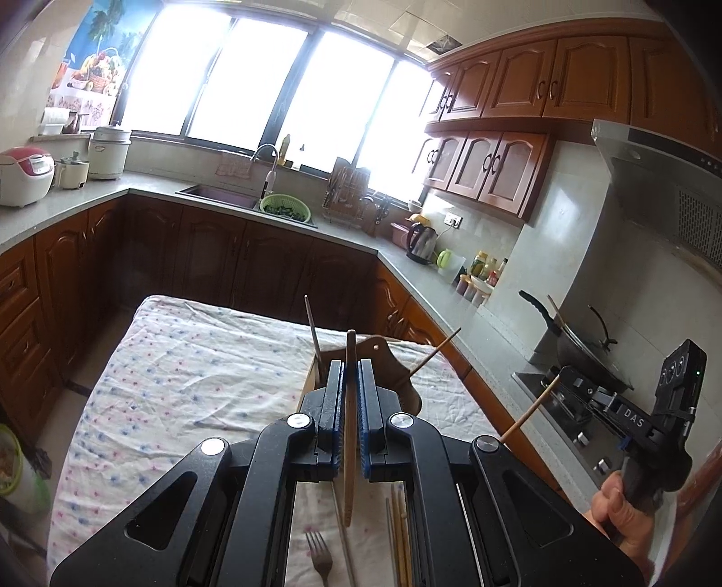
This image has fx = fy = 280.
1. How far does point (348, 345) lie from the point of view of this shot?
13.3 cm, roughly.
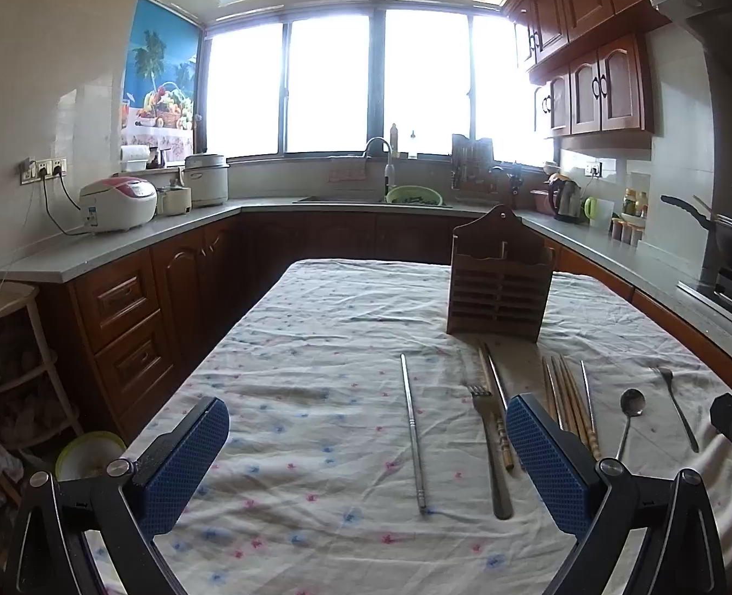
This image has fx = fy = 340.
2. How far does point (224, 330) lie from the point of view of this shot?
156.3 cm, roughly.
